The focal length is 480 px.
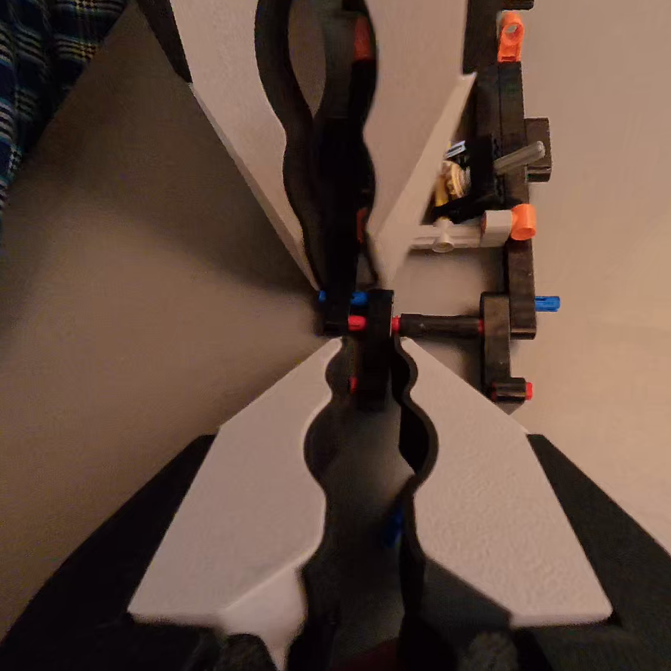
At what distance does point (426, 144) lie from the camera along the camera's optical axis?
0.118 metres

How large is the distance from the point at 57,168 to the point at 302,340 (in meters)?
0.108

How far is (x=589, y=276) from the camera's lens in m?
0.161

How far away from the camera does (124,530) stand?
0.074 m

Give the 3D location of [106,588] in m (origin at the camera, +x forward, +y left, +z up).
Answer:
(0.065, 0.031, -0.035)

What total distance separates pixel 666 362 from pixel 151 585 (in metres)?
0.160

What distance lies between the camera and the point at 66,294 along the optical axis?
16.8 cm

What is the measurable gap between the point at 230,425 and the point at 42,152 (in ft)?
0.483

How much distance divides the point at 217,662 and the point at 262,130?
0.114 m

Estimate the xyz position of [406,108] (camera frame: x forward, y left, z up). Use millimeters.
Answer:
(114, -17, 50)

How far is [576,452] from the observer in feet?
0.463

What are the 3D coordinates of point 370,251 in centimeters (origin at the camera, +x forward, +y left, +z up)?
(14.1, -1.1, 2.3)

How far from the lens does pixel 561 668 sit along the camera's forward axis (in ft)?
0.170

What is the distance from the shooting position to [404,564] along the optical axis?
0.077 meters

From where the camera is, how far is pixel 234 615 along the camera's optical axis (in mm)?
61

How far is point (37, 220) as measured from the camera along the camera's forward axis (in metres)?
0.178

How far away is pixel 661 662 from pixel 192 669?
2.23 inches
